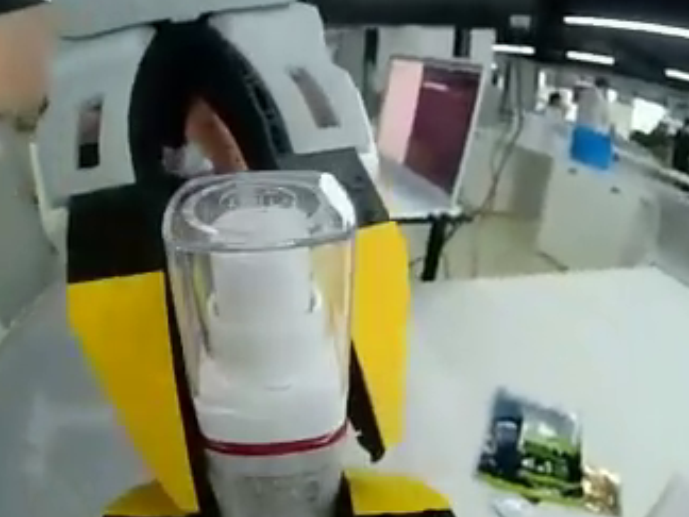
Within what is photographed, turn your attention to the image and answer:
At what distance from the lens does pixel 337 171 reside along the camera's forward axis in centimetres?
10.8

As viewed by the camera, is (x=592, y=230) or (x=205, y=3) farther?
(x=592, y=230)

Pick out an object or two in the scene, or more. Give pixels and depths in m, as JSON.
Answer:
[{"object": "green sachet", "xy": [534, 454], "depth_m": 0.417}]

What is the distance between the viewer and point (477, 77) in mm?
655

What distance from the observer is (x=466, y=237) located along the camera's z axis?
127.69 inches

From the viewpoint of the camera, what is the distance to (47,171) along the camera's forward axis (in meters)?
0.09

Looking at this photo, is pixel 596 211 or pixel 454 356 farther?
pixel 596 211

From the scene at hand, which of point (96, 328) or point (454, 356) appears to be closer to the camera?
point (96, 328)

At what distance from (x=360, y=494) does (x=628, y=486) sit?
46.6 centimetres

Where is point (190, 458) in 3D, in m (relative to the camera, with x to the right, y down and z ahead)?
(-0.029, 0.039, 0.078)

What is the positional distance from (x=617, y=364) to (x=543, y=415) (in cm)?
22.5

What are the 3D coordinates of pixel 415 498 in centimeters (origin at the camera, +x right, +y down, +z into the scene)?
(1.7, 5.2, 8.7)

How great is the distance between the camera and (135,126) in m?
0.10

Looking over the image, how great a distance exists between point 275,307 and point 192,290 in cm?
1.3

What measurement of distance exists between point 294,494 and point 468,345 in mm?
562

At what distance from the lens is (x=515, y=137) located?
332.1 cm

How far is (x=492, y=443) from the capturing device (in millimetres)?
430

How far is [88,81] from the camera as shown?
0.337 feet
